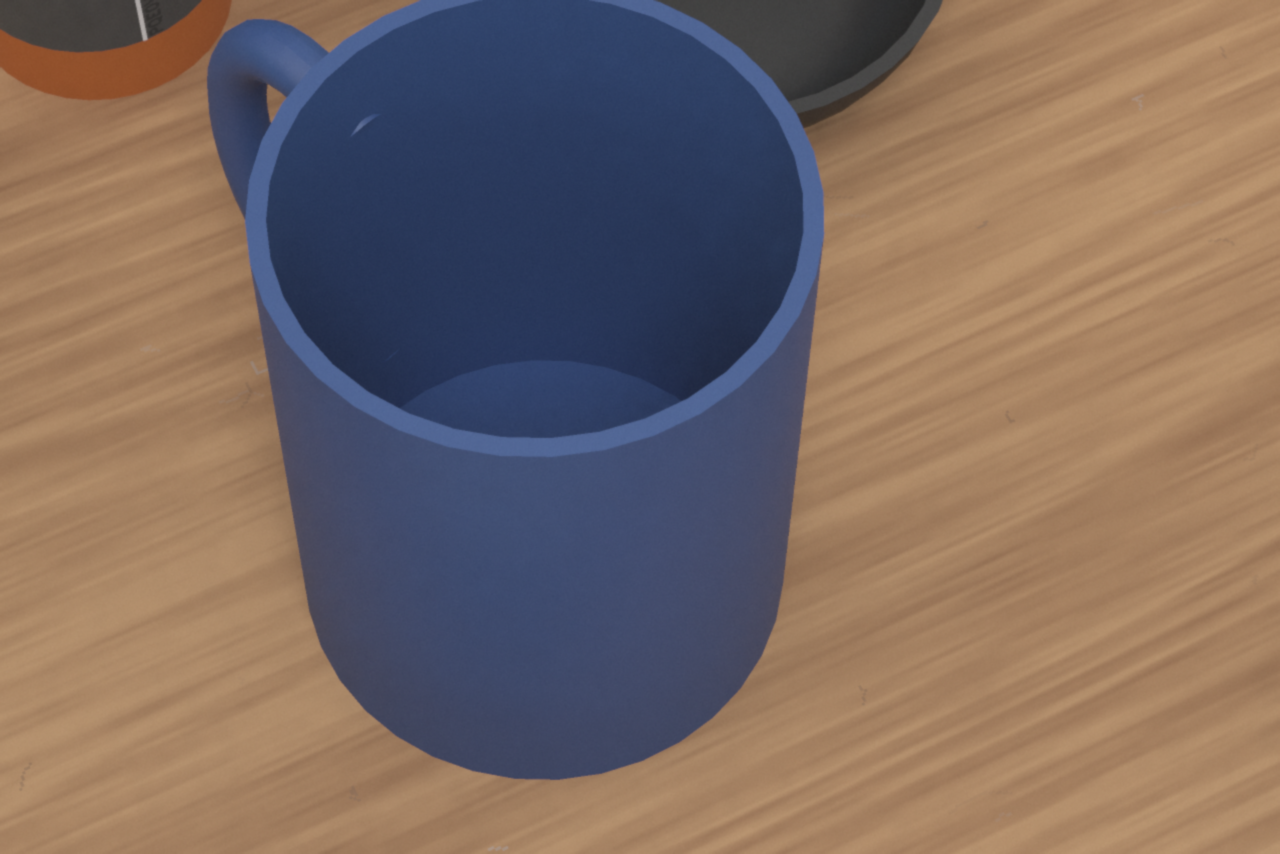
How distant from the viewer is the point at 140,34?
57.2 cm

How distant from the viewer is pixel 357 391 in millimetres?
427

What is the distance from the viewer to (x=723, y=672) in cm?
50.9

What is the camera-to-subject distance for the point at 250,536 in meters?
0.538

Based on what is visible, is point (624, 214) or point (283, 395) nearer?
point (283, 395)

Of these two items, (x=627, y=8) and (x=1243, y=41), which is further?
(x=1243, y=41)

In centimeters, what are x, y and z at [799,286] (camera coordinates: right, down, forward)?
(2.3, -2.0, 43.7)

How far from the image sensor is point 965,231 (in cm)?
57.3

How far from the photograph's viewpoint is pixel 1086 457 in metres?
0.548

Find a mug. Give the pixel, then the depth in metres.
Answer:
(530, 305), 0.537 metres

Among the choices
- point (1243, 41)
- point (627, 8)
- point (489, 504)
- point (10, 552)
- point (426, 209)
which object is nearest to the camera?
point (489, 504)

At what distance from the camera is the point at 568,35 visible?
47.1cm

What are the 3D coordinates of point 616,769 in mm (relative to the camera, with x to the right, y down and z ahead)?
(-4, 58, 516)

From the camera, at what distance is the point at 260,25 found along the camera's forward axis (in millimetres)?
481

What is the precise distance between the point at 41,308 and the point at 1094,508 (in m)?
0.195

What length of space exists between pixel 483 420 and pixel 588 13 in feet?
0.339

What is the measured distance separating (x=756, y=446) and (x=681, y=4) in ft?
0.550
